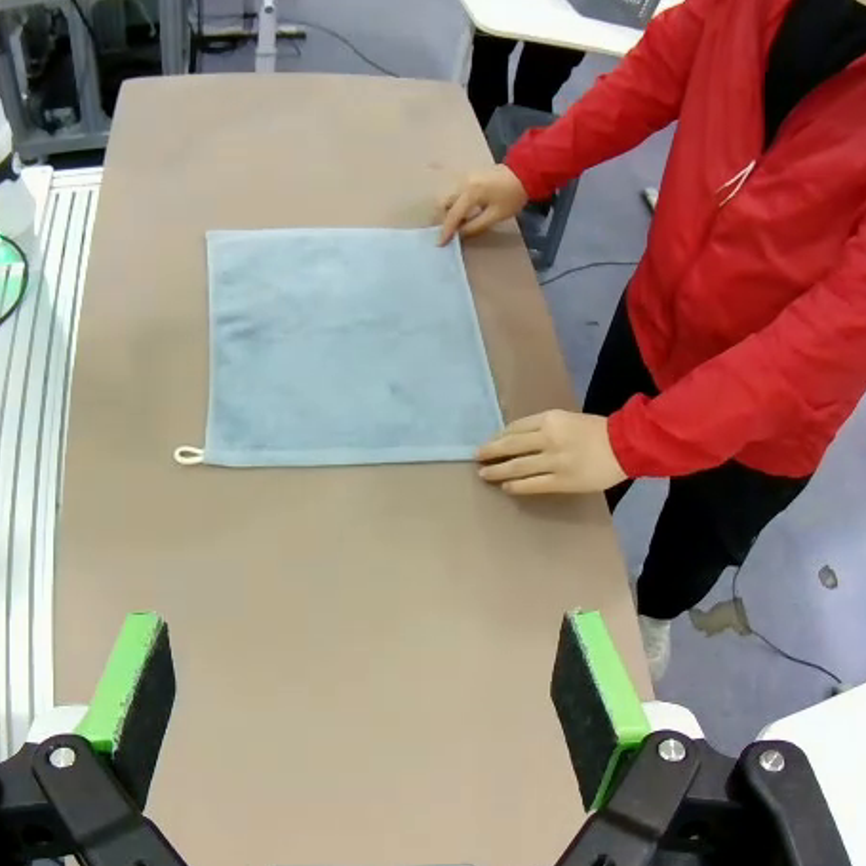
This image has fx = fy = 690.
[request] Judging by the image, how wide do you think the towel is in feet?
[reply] I'd estimate 1.1 ft.
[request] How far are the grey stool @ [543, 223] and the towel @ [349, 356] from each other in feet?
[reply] Close to 5.5 ft.
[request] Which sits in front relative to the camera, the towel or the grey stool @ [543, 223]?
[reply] The towel is in front.
